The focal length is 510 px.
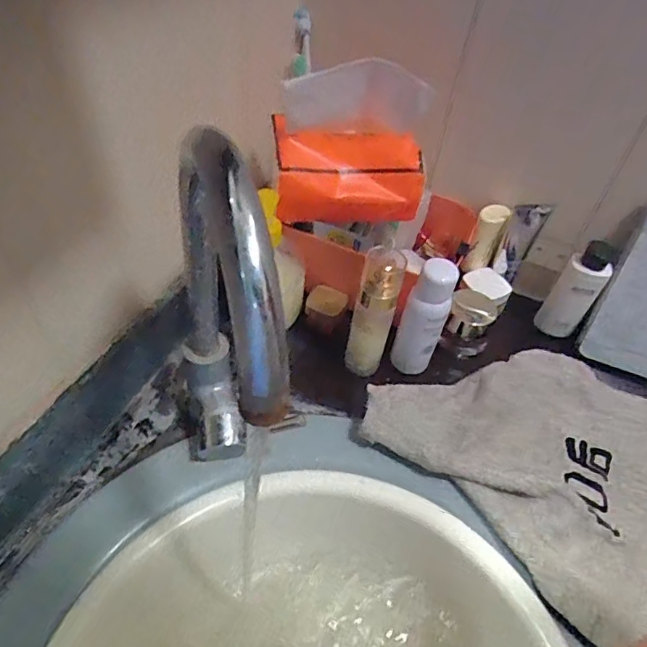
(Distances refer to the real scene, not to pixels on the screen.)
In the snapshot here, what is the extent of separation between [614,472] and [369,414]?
26.0 centimetres

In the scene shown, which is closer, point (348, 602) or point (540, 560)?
point (540, 560)

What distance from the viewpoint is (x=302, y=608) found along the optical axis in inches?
18.52

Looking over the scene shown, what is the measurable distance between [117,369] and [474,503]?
0.349 metres

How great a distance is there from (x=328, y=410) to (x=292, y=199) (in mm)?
226

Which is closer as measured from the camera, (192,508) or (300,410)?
(192,508)

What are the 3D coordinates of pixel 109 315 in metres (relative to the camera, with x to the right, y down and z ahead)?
(-0.191, -0.007, 0.455)

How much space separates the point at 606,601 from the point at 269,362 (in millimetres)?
388

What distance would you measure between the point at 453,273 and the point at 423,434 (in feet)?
0.513

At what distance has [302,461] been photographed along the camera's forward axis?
47.7 centimetres

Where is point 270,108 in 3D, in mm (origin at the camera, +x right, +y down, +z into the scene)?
(-59, -236, 561)

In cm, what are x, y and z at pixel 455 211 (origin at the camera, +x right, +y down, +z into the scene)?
(17.6, -15.0, 68.2)

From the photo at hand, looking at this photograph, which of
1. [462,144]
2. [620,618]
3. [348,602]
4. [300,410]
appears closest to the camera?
[620,618]

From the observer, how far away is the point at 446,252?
0.683m

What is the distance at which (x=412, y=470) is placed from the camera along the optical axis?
1.575 ft

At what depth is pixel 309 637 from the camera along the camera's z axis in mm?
453

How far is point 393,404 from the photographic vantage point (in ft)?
1.668

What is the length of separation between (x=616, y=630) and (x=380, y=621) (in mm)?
191

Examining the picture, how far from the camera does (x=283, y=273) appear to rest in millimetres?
580

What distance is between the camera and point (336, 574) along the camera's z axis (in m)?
0.490

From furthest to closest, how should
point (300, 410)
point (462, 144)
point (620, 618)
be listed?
point (462, 144)
point (300, 410)
point (620, 618)

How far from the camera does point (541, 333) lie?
0.626m

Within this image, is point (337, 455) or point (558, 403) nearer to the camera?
point (337, 455)
